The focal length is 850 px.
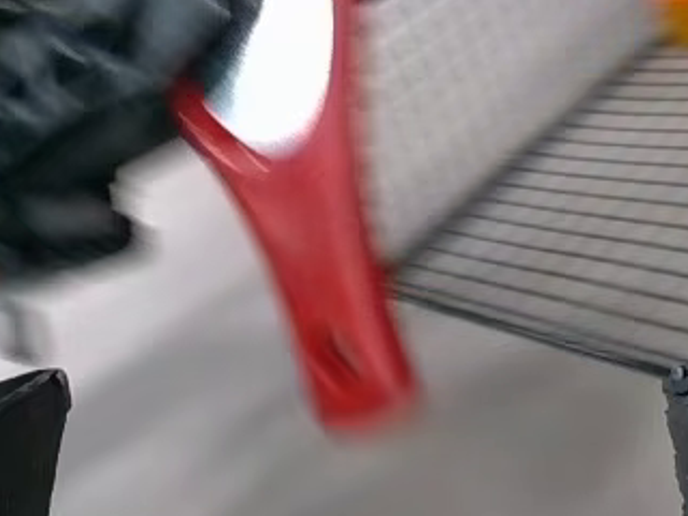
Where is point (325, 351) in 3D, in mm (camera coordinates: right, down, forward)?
(-3, 14, 128)

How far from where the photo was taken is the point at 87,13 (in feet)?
0.501

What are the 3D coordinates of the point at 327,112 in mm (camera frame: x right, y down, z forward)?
(-3, -22, 133)

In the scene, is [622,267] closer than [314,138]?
No

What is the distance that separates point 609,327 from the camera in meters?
0.279

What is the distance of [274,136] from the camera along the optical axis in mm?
139

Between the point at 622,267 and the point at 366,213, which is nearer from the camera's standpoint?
the point at 366,213

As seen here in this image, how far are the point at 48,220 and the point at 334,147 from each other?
0.079m

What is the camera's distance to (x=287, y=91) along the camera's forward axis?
139mm

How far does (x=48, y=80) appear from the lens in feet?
0.511

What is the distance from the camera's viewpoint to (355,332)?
0.410ft

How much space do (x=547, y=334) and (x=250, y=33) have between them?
0.178 metres

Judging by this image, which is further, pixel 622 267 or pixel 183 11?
pixel 622 267

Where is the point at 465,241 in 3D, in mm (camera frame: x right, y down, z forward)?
(50, -6, 360)

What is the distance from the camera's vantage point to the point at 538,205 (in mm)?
358

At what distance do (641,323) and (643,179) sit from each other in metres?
0.086

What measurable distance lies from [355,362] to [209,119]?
5.2 centimetres

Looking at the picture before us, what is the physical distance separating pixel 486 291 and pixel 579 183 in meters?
0.070

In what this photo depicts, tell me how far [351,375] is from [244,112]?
49 mm

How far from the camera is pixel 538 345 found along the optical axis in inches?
11.27

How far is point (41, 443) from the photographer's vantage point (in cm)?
8.9
